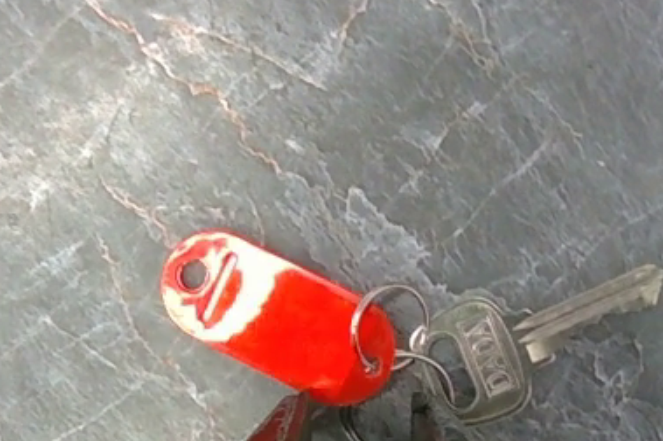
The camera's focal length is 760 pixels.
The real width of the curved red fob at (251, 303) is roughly 21 millimetres.
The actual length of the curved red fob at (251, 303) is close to 50 millimetres.
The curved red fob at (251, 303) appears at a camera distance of 146 millimetres.
